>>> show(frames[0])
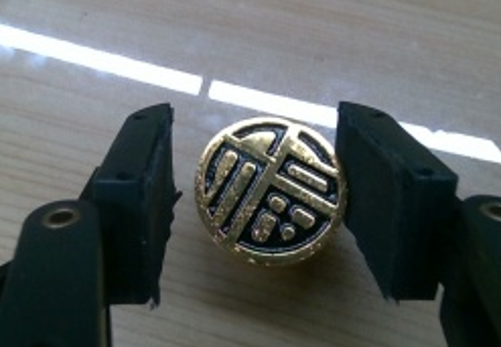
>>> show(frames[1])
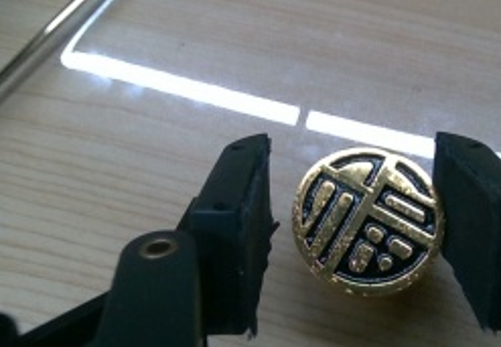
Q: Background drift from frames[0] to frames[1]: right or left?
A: Right
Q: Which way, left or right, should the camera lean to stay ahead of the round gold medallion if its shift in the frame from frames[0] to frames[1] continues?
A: Right
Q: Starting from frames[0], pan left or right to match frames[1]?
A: Left
